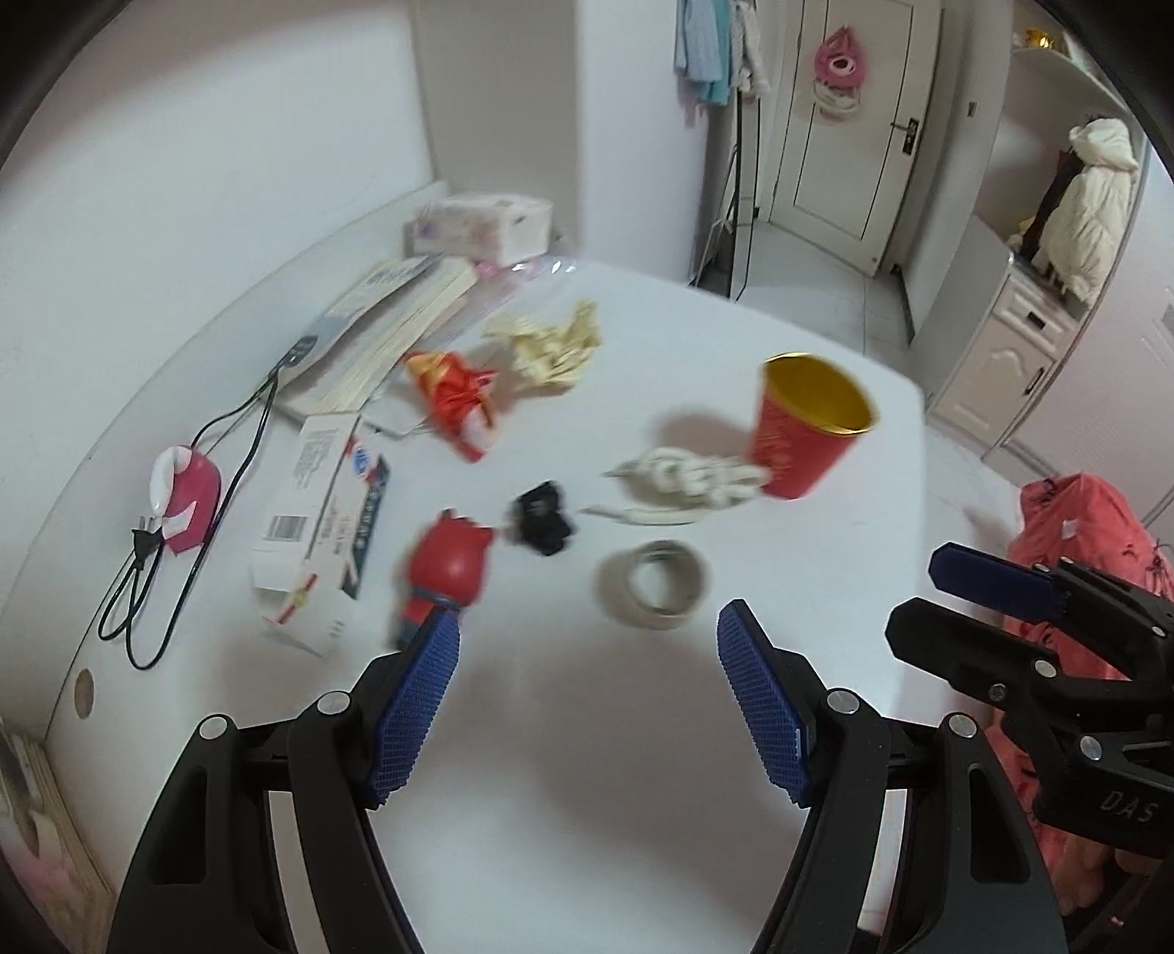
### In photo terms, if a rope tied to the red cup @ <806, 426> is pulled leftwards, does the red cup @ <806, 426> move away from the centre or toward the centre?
Toward the centre

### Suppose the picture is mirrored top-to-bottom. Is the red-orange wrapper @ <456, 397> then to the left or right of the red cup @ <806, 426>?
Left

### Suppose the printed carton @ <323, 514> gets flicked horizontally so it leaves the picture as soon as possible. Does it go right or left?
Left

